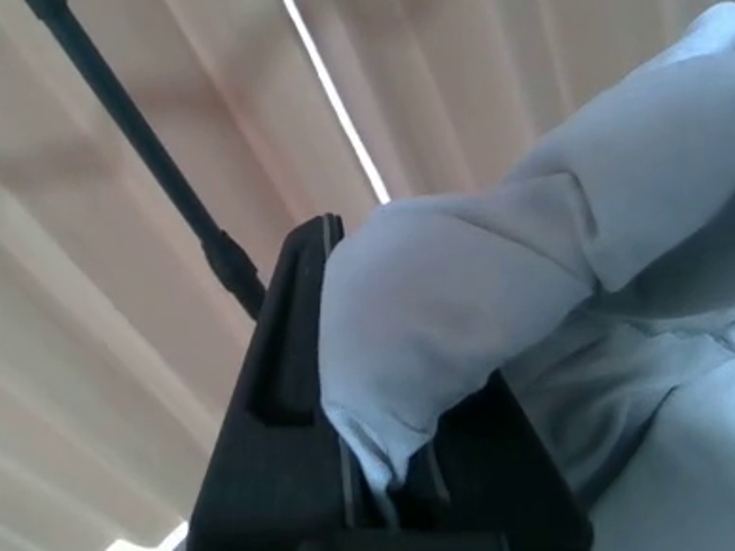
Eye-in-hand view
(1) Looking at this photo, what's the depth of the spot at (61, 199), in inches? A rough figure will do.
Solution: 31 inches
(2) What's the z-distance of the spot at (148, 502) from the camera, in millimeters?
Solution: 1258 millimeters
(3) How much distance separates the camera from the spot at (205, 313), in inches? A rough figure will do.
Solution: 38 inches
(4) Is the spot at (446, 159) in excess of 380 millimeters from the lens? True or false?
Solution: true
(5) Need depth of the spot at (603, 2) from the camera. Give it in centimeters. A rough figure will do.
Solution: 74 centimeters
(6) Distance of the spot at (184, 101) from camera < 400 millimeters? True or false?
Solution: false
